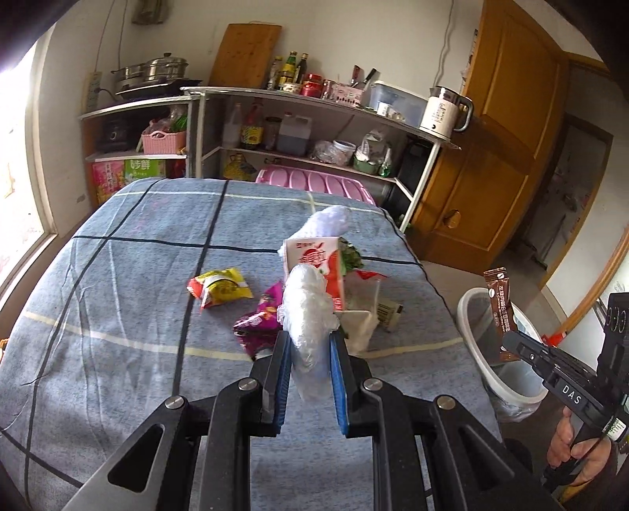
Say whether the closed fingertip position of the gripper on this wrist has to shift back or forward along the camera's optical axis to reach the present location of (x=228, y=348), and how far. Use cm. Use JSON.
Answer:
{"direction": "forward", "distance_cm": 7.2}

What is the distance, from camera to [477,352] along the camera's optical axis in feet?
0.834

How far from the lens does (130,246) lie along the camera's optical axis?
26.1 centimetres

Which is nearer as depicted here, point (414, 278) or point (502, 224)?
point (414, 278)

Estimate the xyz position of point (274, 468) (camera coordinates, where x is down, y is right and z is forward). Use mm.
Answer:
(137, -26, 129)

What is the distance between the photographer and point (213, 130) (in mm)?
938

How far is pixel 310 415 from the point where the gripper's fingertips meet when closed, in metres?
0.090

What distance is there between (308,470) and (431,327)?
8.72 inches

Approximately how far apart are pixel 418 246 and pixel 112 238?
1.423 m

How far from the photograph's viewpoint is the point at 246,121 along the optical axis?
3.293 ft

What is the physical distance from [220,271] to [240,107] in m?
1.131

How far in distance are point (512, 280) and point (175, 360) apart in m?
2.373

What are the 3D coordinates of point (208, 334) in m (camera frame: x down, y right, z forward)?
(0.056, -0.097, 0.207)

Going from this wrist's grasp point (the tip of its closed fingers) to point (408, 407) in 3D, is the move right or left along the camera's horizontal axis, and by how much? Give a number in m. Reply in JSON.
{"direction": "right", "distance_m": 0.032}

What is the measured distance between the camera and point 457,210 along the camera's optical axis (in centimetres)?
116.5

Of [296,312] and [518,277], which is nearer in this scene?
[296,312]

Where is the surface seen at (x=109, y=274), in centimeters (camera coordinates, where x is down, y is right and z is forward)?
(0.0, -24.4, 21.5)

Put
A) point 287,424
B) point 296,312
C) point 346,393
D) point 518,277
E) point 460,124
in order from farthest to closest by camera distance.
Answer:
point 518,277 > point 460,124 > point 287,424 > point 296,312 > point 346,393

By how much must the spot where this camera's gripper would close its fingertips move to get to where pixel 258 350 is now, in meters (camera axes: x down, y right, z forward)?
(0.027, -0.043, 0.057)

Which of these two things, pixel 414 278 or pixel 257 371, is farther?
pixel 414 278

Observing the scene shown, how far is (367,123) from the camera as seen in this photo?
3.786ft

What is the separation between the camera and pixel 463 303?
32.5 centimetres

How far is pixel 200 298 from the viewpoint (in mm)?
230

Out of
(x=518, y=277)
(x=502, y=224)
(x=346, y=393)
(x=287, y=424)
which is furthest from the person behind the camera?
(x=518, y=277)

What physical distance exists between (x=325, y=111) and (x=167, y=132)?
0.822 metres

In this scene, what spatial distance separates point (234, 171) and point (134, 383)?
128.9 centimetres

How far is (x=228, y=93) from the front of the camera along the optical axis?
71.9 centimetres
